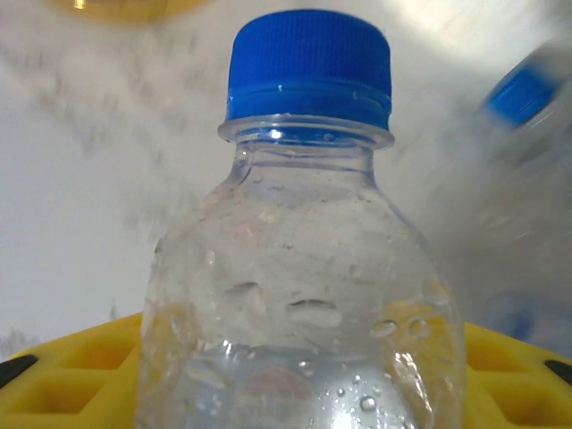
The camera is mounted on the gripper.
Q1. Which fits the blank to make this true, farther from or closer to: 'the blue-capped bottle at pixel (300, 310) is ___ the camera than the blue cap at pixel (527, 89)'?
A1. closer to

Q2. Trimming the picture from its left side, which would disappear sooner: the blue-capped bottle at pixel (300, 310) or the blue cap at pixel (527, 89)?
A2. the blue-capped bottle

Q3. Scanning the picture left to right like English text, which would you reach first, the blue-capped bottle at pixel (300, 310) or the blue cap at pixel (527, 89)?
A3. the blue-capped bottle

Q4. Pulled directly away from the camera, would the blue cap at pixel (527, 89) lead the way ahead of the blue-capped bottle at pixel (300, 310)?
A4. yes

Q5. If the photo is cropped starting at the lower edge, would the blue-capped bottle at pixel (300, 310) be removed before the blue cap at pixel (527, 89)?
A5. yes

